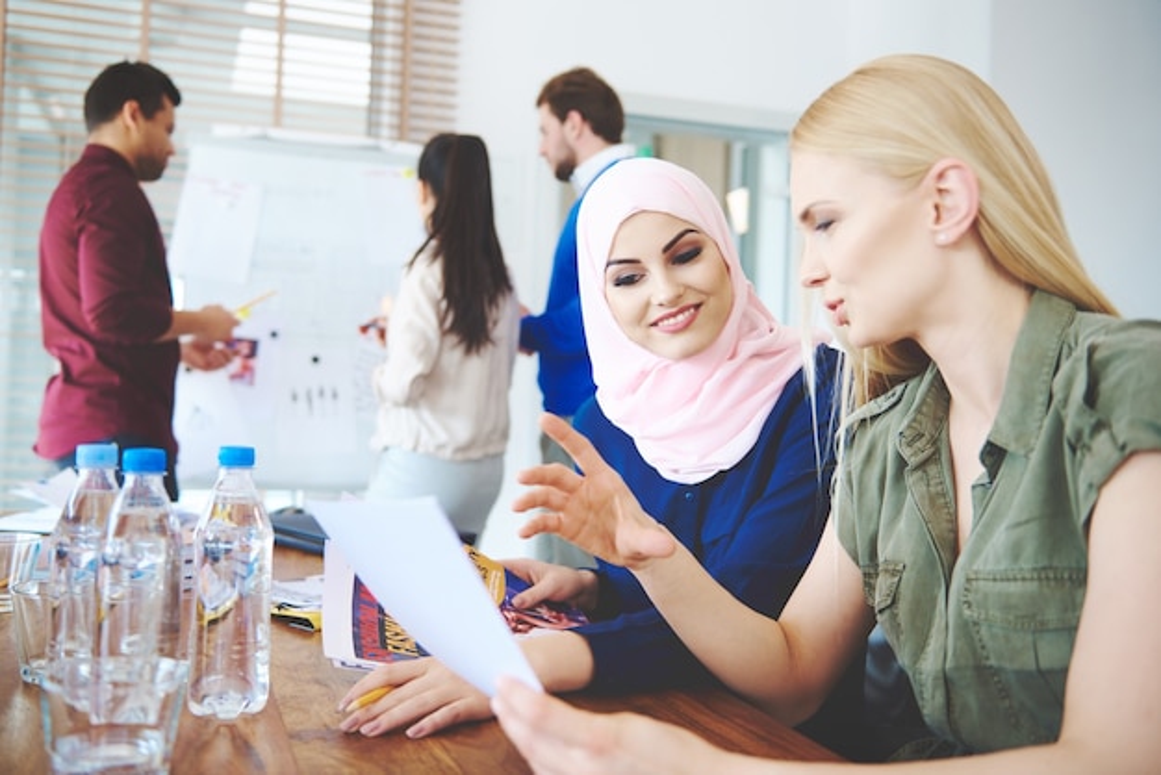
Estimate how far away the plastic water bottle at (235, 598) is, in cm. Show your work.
Opposite edges: (234, 444), (227, 719)
Real span ≈ 29.0 cm
Span in the image = √((234 - 227)² + (719 - 444)²) = 275 px
Focal length ≈ 1040 px
Distance = focal length · real span / span in the image = 1040 · 29.0 / 275 = 109.7 cm
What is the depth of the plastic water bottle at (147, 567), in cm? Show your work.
Opposite edges: (142, 447), (142, 657)
Real span ≈ 19.8 cm
Span in the image = 657 - 447 = 210 px
Distance = focal length · real span / span in the image = 1040 · 19.8 / 210 = 98.1 cm
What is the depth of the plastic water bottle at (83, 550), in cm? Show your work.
Opposite edges: (97, 444), (60, 658)
Real span ≈ 21.6 cm
Span in the image = √((97 - 60)² + (658 - 444)²) = 217 px
Distance = focal length · real span / span in the image = 1040 · 21.6 / 217 = 103.5 cm
